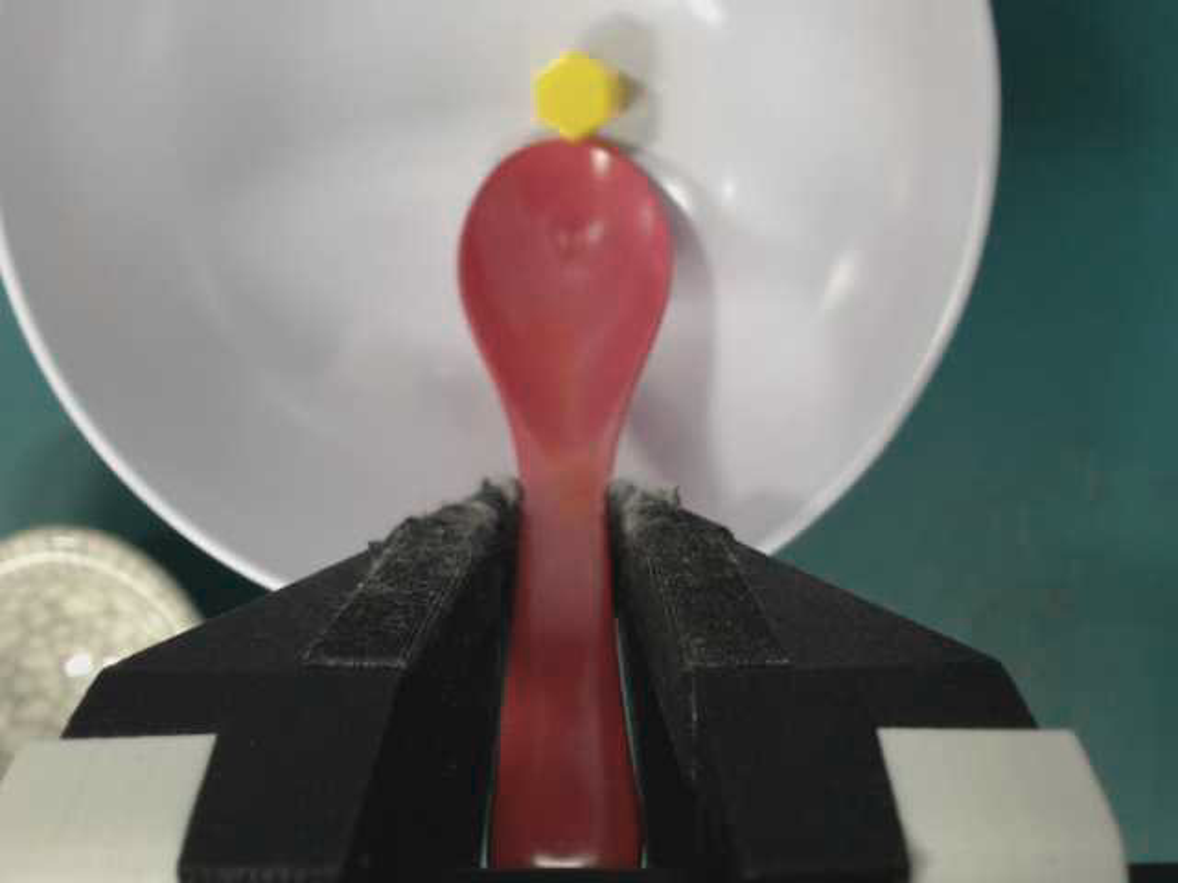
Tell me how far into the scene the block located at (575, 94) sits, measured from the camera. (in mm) roughly 217 mm
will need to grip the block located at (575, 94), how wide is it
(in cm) roughly 1.6 cm
